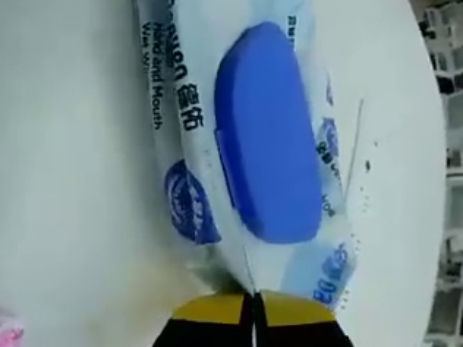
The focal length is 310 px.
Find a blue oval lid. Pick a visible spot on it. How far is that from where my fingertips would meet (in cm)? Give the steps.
Where the fingertips would meet: pixel (273, 279), depth: about 12.8 cm
Blue oval lid: pixel (260, 103), depth: about 13.1 cm
Ahead = object depth - fingertip depth = 13.1 - 12.8 = 0.3 cm
Right of the fingertips: about -0.6 cm
Down from the fingertips: about -7.6 cm
Total distance = sqrt(ahead^2 + right^2 + down^2) = sqrt(0.3^2 + (-0.6)^2 + (-7.6)^2) = 7.6 cm
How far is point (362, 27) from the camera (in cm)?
29.6
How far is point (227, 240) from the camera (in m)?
0.110
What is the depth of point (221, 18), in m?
0.120
